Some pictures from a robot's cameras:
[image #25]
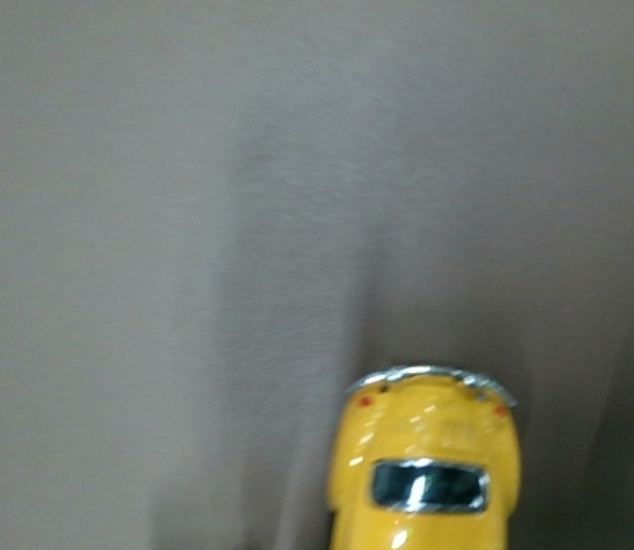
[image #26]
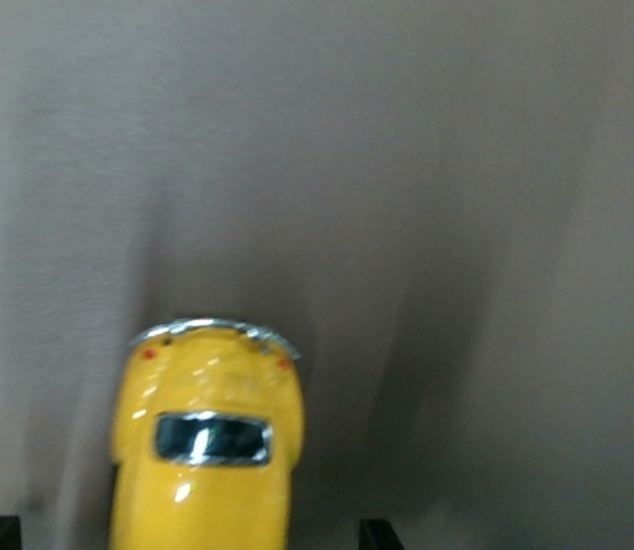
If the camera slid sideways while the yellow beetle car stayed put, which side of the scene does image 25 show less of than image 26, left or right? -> right
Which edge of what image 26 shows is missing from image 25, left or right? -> right
